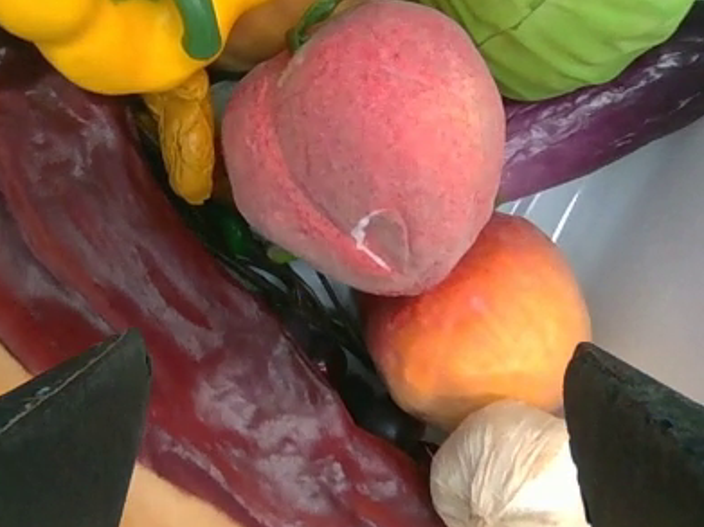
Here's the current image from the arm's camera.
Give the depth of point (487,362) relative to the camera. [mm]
216
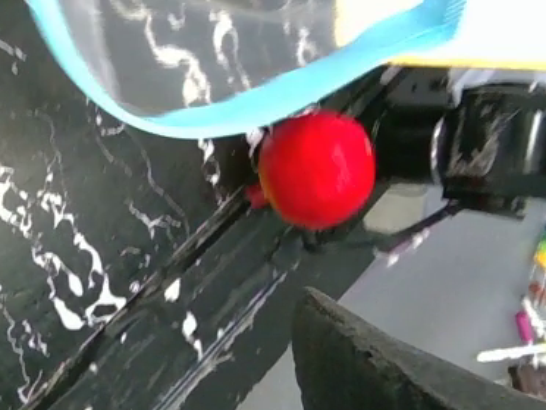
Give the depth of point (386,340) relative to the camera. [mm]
111
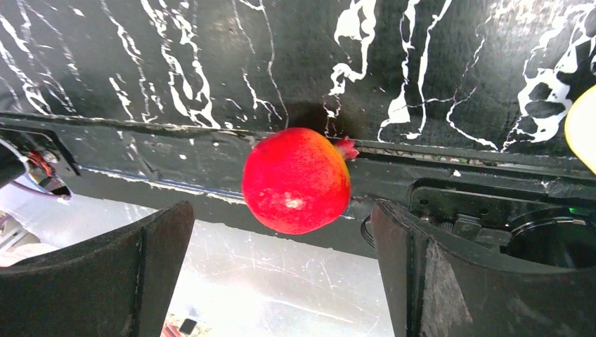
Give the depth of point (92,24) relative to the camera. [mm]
236
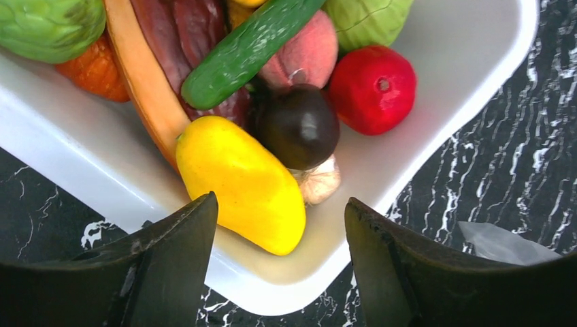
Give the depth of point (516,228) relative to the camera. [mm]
497
